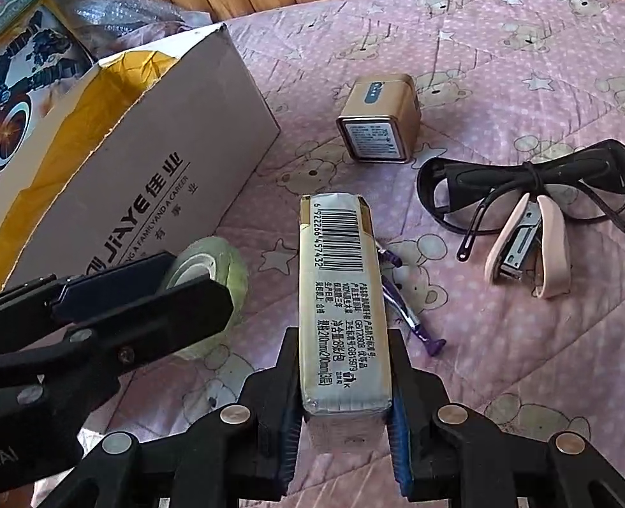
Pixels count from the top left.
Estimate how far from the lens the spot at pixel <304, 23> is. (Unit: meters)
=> ~0.48 m
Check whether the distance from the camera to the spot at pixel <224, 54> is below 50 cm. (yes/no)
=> Yes
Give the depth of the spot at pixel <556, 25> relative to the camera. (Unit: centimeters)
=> ~31 cm
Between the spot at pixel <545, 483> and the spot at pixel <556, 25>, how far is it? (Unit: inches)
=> ~17 in
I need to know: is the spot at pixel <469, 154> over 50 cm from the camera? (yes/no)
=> No
